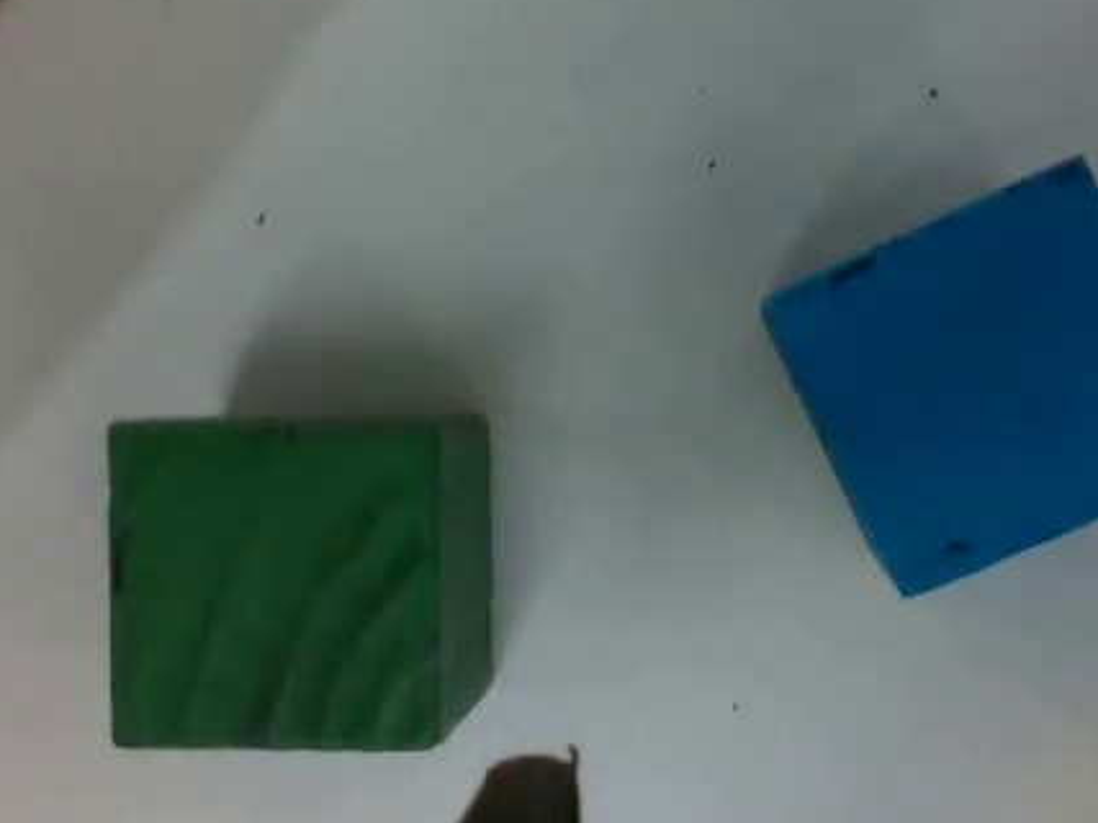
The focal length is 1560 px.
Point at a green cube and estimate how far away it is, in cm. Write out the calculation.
Pixel: (299, 561)
Opposite edges: (110, 587), (488, 583)
Size in the image = √((488 - 110)² + (587 - 583)²) = 378 px
True size ≈ 6.1 cm
Distance = focal length × true size / size in the image = 1560 × 6.1 / 378 = 25.2 cm
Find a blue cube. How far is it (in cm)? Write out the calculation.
Pixel: (986, 366)
Opposite edges: (921, 231), (1062, 534)
Size in the image = √((1062 - 921)² + (534 - 231)²) = 334 px
True size ≈ 4.9 cm
Distance = focal length × true size / size in the image = 1560 × 4.9 / 334 = 22.9 cm
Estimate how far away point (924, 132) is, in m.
0.276
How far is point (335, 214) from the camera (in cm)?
28.1
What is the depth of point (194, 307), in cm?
28.2
